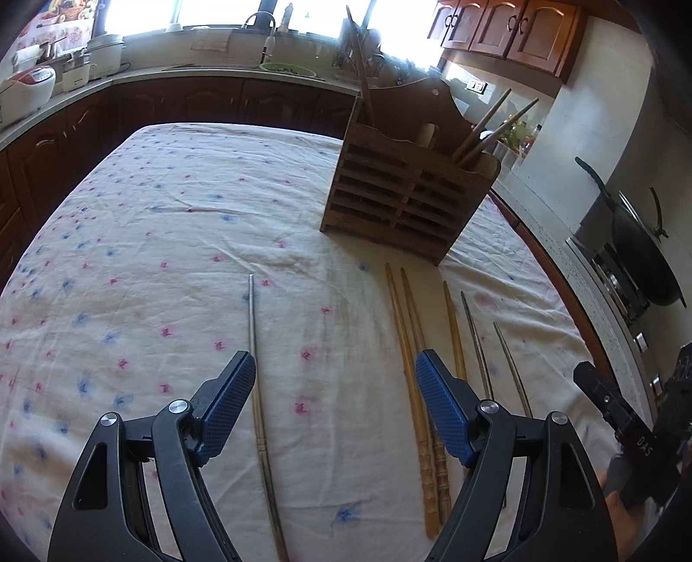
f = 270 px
**Question:** What's the camera depth reading for the wooden utensil holder at (x=407, y=190)?
**Answer:** 230 millimeters

**Question:** What distance separates point (x=487, y=355) from the camera?
**Answer:** 218 millimeters

**Question:** what is distance of point (x=189, y=342) to the camera
**Answer:** 154 millimeters

**Question:** Which is closest to the camera between point (x=484, y=87) and point (x=139, y=193)?
**Answer:** Point (x=139, y=193)

**Question:** I'd like the distance from the camera to point (x=364, y=416).
**Answer:** 155 millimeters

**Question:** Is point (x=426, y=468) at a shallower depth than point (x=398, y=363)? Return a boolean.
**Answer:** True

**Question:** Measure how far point (x=398, y=363) and the wooden utensil holder at (x=407, y=190) are from each other.
**Answer:** 152 millimeters

